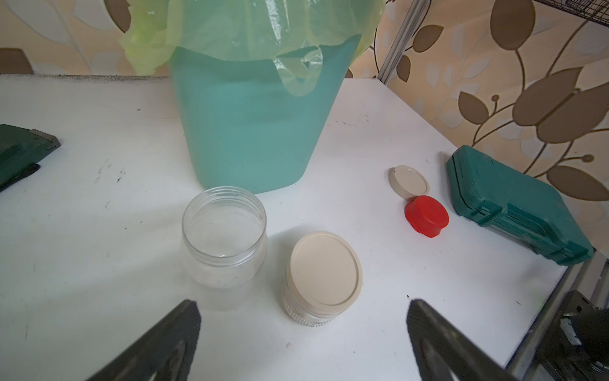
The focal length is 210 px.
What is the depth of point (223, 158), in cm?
25.6
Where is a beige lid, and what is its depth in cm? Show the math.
Pixel: (324, 267)
Endpoints: (286, 273), (361, 273)
Apparent span = 361 - 286 = 75 px
Actual span ≈ 8.0 cm
Depth = focal length * actual span / apparent span = 210 * 8.0 / 75 = 22.4 cm
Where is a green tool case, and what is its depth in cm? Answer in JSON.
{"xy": [498, 196], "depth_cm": 41.2}
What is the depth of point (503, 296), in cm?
34.3
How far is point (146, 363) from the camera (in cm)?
6.4
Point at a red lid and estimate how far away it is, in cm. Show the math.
Pixel: (426, 213)
Endpoints: (413, 228), (439, 202)
Apparent span = sqrt((439 - 413)^2 + (228 - 202)^2) = 37 px
Actual span ≈ 6.9 cm
Depth = focal length * actual span / apparent span = 210 * 6.9 / 37 = 39.2 cm
